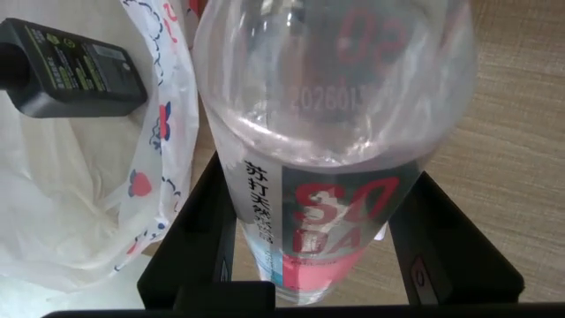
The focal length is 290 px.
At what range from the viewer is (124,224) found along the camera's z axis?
11.42 inches

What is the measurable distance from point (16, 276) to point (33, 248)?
2.3 centimetres

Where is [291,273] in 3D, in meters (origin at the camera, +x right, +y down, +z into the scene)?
(0.004, 0.044, 0.110)

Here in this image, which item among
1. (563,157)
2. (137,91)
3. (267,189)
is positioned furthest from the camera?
(137,91)

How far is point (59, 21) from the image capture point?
0.920ft

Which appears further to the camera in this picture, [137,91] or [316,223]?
[137,91]

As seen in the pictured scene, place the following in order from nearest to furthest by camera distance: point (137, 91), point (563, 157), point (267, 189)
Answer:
point (267, 189)
point (563, 157)
point (137, 91)

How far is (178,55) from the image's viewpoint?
206mm

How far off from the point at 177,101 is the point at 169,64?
3.0cm

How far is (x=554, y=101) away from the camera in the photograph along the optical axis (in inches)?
7.87

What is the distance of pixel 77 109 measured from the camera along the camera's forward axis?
0.735 ft

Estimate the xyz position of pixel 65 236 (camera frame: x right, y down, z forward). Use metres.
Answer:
(-0.202, 0.074, 0.269)

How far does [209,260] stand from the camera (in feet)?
0.235

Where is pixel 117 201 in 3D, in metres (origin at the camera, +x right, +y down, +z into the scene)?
(-0.172, 0.046, 0.302)

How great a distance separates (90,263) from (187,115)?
170 millimetres

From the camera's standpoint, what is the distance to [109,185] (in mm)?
306

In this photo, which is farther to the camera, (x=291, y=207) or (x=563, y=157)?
(x=563, y=157)

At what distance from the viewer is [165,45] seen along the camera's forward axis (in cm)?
21.3

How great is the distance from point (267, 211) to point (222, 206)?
17 millimetres

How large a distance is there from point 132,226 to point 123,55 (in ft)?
0.542

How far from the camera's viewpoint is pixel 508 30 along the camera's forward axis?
8.01 inches

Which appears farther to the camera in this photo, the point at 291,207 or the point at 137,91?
the point at 137,91

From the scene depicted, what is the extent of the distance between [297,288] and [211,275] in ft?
0.219
